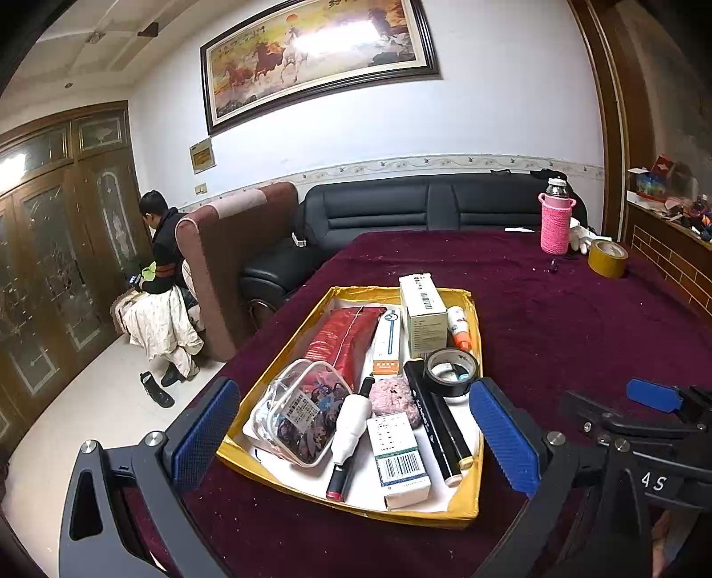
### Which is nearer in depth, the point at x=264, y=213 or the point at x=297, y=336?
point at x=297, y=336

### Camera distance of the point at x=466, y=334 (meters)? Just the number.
0.32

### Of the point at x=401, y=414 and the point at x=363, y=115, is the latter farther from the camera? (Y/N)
Y

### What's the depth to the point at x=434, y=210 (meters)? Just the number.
1.48

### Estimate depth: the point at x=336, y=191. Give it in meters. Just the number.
1.67

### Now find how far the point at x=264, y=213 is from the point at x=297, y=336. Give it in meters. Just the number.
1.43

